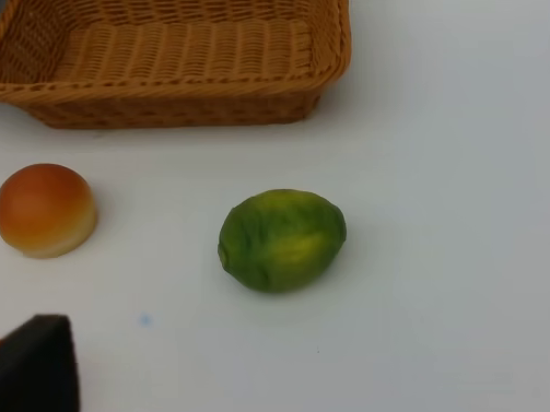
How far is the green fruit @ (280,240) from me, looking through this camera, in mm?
398 millimetres

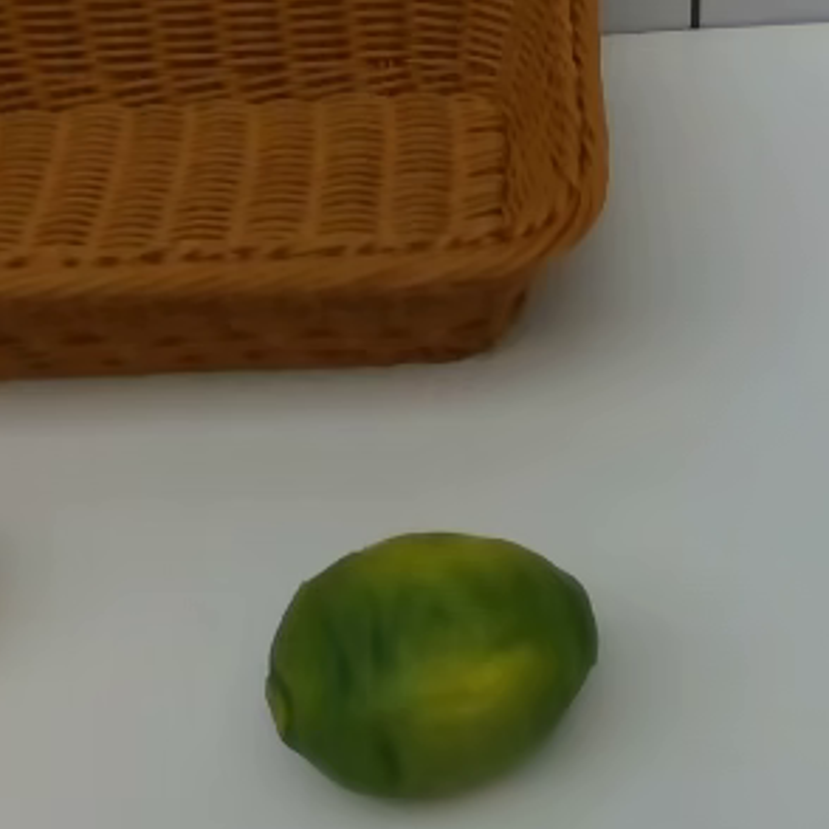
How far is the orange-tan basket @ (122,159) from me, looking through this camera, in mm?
625 millimetres

